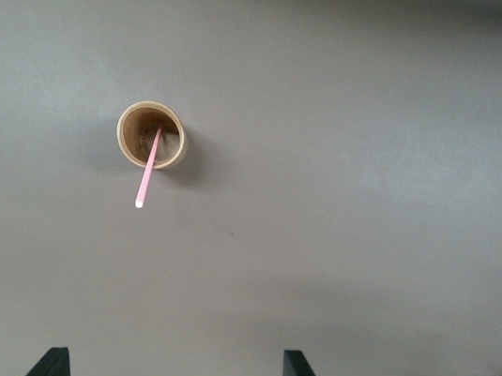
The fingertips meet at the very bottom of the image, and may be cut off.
Input: Along the direction of approach, how far does the pink stick near (148, 171) lie ahead of the tips? Don't use digits.
Output: Twenty-seven centimetres.
Input: Along the direction of approach, how far does the tan cup near (140, 122) lie ahead of the tips? Don't use digits.
Output: Thirty-five centimetres.
Input: Find the left/right offset of the pink stick near (148, 171) relative to the tips of the gripper. Don't use digits.
Output: Left: five centimetres.
Input: alignment move for the tan cup near (140, 122)? Don't use digits.
Output: Left: seven centimetres, up: sixteen centimetres.
